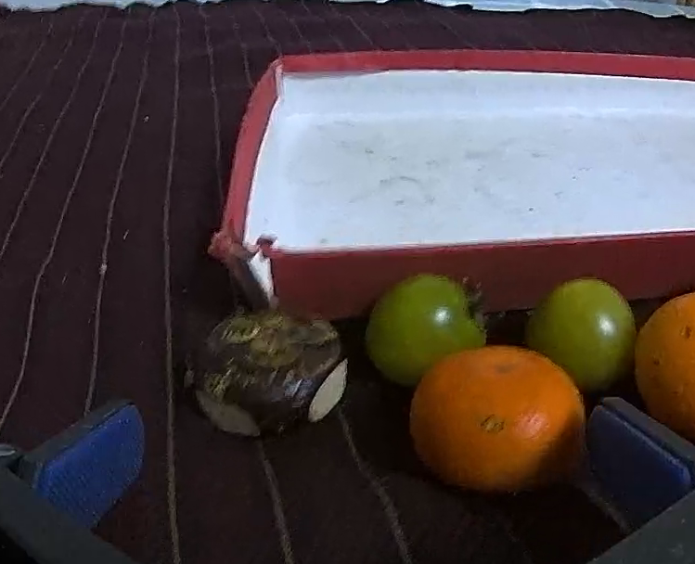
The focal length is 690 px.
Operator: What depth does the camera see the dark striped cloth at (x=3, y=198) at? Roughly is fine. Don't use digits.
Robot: three hundred fourteen millimetres
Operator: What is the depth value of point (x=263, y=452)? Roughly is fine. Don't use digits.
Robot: one hundred eighty-three millimetres
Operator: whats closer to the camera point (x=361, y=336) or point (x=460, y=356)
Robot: point (x=460, y=356)
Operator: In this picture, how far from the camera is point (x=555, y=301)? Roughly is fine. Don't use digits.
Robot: one hundred ninety-eight millimetres
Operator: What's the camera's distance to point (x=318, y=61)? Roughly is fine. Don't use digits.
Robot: three hundred sixty-six millimetres
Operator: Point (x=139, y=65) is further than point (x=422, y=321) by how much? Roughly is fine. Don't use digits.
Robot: two hundred eighty-six millimetres
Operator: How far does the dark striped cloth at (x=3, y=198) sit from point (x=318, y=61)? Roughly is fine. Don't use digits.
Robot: one hundred eighty-two millimetres
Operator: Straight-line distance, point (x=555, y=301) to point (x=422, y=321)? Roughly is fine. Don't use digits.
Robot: forty millimetres
